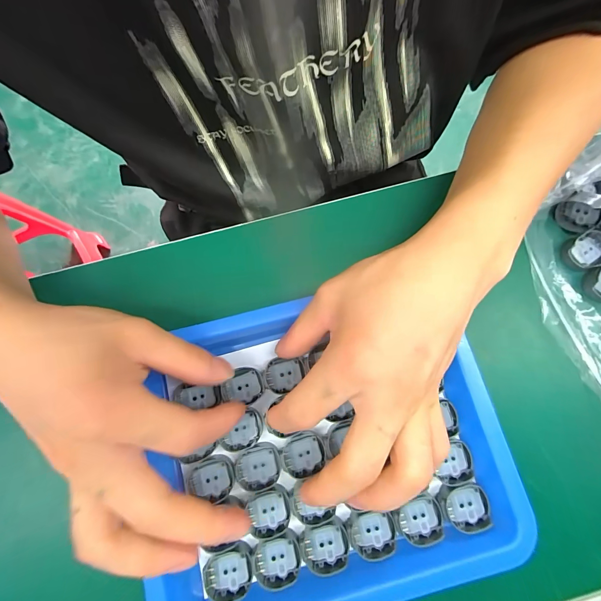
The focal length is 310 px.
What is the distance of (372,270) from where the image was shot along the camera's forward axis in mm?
157

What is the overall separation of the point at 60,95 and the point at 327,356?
21.7 cm

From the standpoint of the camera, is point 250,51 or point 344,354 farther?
point 250,51

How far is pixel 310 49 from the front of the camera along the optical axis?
0.180 m

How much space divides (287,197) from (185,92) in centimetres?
11.3

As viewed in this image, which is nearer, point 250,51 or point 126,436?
point 126,436

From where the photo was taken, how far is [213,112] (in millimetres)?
215

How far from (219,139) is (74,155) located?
3.860 feet

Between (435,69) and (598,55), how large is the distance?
91 mm

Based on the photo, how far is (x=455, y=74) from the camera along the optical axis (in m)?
0.220

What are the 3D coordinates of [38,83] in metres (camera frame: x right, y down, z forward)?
(-0.150, -0.124, 0.177)

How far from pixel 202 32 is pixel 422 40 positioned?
140mm

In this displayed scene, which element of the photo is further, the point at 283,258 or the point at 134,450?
the point at 283,258

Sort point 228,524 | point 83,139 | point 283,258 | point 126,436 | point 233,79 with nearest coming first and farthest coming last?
point 126,436 → point 228,524 → point 233,79 → point 283,258 → point 83,139

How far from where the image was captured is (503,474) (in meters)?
0.179

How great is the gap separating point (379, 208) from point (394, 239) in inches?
1.23

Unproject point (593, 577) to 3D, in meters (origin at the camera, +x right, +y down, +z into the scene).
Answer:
(0.178, 0.168, 0.187)

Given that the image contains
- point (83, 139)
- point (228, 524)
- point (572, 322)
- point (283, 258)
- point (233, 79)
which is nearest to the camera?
point (228, 524)

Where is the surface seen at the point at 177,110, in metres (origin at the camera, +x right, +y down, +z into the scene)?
(-0.084, -0.129, 0.210)

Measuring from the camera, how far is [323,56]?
0.605 ft

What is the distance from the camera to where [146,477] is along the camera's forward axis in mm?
140

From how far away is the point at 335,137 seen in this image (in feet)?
0.780

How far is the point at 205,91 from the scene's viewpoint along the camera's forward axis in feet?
0.644
